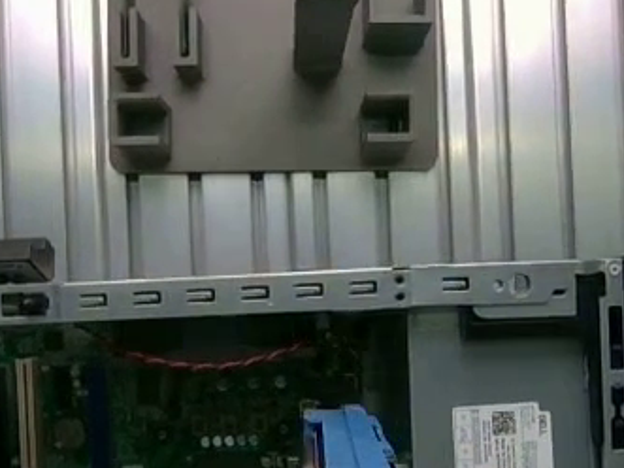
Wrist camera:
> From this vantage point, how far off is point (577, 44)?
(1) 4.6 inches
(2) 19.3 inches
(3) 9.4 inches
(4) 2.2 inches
(2)
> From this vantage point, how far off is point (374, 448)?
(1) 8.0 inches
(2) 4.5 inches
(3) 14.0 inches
(1)
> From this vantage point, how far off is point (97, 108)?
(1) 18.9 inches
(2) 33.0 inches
(1)
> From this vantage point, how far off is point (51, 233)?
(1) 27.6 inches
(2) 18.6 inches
(2)
